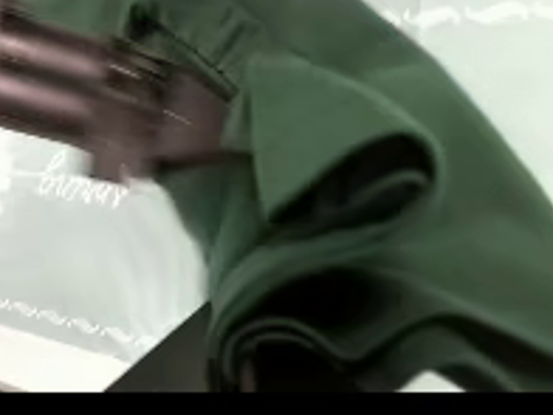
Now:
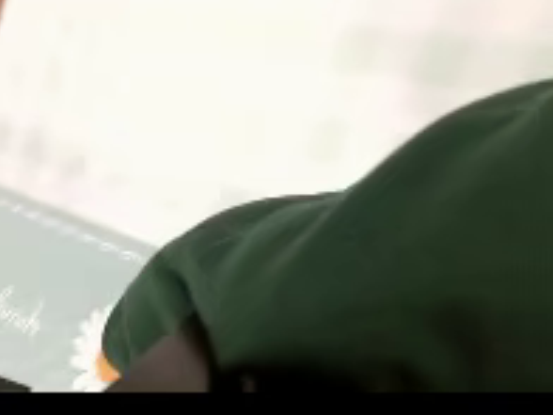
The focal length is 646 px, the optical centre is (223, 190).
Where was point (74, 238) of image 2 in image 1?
out of view
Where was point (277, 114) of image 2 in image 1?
out of view
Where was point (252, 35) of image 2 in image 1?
out of view
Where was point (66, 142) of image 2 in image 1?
out of view
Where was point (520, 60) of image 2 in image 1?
out of view
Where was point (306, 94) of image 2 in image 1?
out of view
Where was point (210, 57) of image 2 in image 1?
out of view
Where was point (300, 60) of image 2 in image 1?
out of view
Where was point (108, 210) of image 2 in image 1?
out of view
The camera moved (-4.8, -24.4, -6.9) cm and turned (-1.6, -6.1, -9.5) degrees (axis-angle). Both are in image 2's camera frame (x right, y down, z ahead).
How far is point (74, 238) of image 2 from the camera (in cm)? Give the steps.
Match in image 1: out of view, so can't triangulate
Depth: about 74.2 cm
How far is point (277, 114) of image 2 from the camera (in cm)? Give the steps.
Match in image 1: out of view, so can't triangulate
Depth: about 59.4 cm
